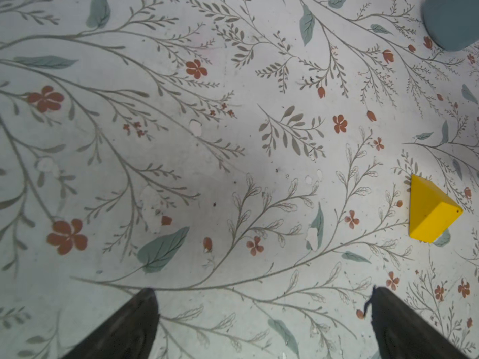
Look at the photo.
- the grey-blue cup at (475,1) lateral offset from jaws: 21.2 cm to the right
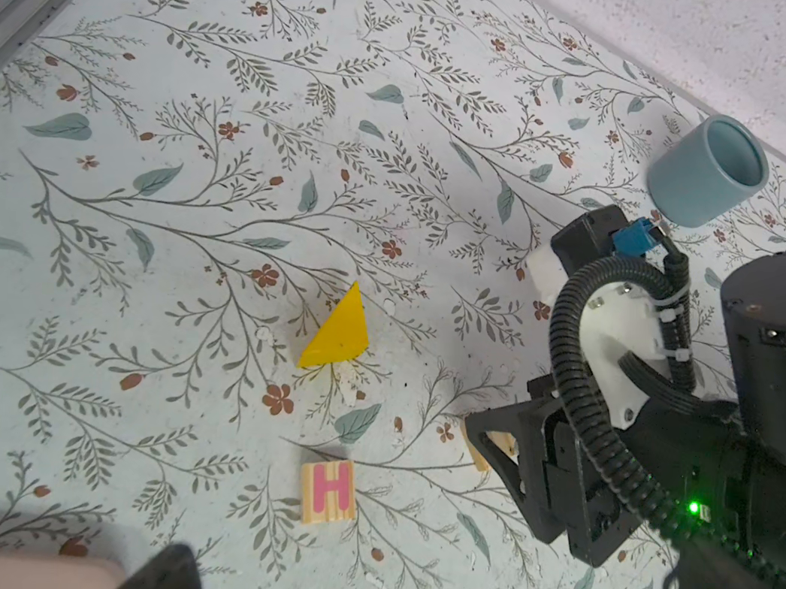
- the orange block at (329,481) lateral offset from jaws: 6.3 cm to the left
